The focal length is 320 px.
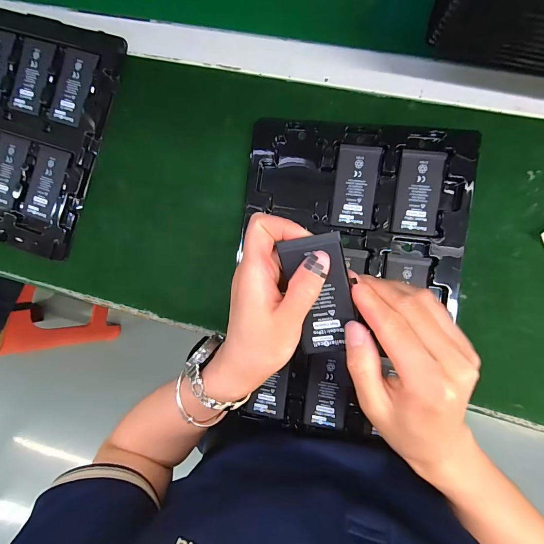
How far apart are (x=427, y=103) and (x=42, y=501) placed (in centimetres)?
51.4

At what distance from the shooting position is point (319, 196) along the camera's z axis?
34.8 cm

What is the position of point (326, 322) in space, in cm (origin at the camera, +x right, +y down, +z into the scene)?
(3.8, 3.6, 23.0)

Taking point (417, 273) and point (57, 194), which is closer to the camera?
point (417, 273)

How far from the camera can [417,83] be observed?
33.4 centimetres

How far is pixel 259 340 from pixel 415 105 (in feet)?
0.981

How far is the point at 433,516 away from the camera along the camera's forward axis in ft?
0.829

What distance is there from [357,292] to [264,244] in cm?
7.0

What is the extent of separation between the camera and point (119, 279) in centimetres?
37.5

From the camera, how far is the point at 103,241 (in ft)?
1.229

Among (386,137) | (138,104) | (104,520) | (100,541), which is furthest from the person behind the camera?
(138,104)

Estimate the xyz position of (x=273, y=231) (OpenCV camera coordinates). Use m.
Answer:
(0.000, -0.028, 0.220)

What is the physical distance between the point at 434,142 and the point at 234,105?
8.47 inches

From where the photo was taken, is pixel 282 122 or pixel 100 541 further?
pixel 282 122

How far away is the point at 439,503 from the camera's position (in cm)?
26.8

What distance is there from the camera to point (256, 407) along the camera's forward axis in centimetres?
35.5

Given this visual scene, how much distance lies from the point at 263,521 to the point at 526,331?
30.7 cm

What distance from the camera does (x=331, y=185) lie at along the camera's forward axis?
346mm

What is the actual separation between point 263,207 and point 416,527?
302mm

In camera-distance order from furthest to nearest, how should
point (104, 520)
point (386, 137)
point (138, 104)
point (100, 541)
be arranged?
point (138, 104) → point (386, 137) → point (104, 520) → point (100, 541)

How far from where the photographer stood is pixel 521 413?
337 millimetres

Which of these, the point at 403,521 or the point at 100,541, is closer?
the point at 100,541

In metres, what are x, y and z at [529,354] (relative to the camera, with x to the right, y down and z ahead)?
(0.259, 0.083, 0.337)
